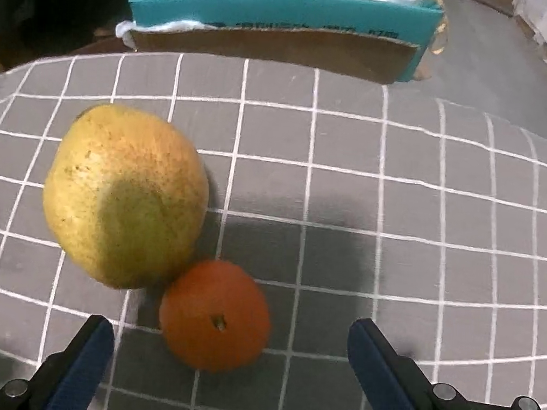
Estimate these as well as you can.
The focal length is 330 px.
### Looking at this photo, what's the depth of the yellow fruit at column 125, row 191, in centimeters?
10.8cm

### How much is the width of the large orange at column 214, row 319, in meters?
0.041m

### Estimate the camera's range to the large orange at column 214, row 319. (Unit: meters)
0.113m

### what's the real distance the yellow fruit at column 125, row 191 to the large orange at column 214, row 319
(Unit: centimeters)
5.4cm

